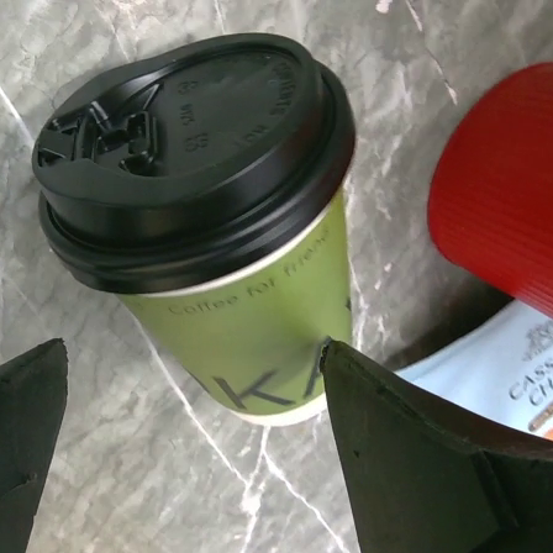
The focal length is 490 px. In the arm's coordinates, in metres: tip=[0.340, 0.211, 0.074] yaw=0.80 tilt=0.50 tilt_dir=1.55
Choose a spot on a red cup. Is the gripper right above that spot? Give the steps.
Red cup: pixel (514, 188)
Where the gripper would land: (194, 353)
Offset right in the image ≈ 0.148 m
Offset up in the image ≈ 0.027 m
Image right, in the arm's axes = (cos(yaw), sin(yaw)) = (cos(0.80), sin(0.80)) = (0.697, 0.717)
Image up, in the arm's axes = (-sin(yaw), cos(yaw)) = (-0.717, 0.697)
Move = offset right · image right + offset up · image up = 0.148 · (0.697, 0.717) + 0.027 · (-0.717, 0.697) = (0.084, 0.125) m
Target = tip + move = (0.340, 0.211) + (0.084, 0.125) = (0.424, 0.336) m
Length of the move = √(0.084² + 0.125²) = 0.151 m
Lined up (within 0.02 m)? 0.151 ≥ 0.02, so no
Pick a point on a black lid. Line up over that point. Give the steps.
Black lid: pixel (173, 167)
Where the gripper would land: (194, 353)
Offset right in the image ≈ -0.004 m
Offset up in the image ≈ 0.059 m
Image right, in the arm's axes = (cos(yaw), sin(yaw)) = (cos(0.80), sin(0.80)) = (0.697, 0.717)
Image up, in the arm's axes = (-sin(yaw), cos(yaw)) = (-0.717, 0.697)
Move = offset right · image right + offset up · image up = -0.004 · (0.697, 0.717) + 0.059 · (-0.717, 0.697) = (-0.045, 0.038) m
Target = tip + move = (0.340, 0.211) + (-0.045, 0.038) = (0.295, 0.249) m
Length of the move = √((-0.045)² + 0.038²) = 0.059 m
Lined up already (within 0.02 m)? 0.059 ≥ 0.02, so no
